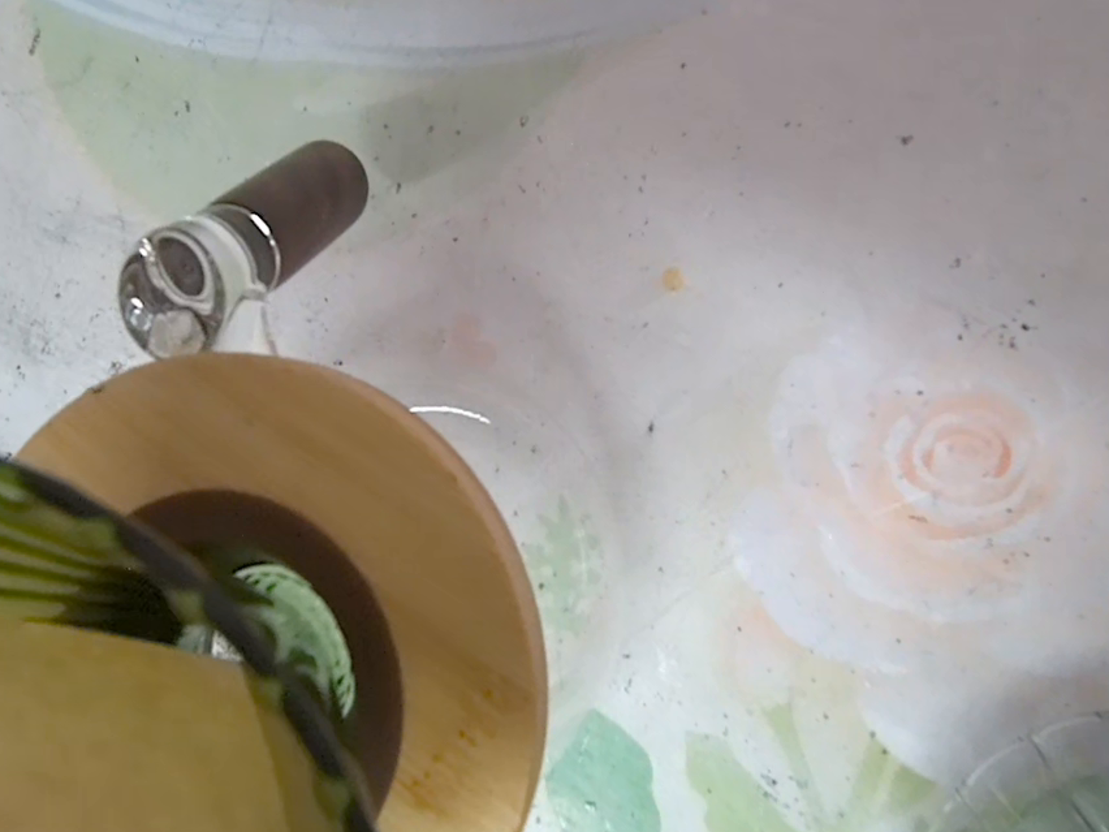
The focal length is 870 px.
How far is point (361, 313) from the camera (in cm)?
26.2
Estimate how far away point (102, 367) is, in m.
0.278
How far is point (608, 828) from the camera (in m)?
0.245
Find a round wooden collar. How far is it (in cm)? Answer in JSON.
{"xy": [194, 438], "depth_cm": 13.6}
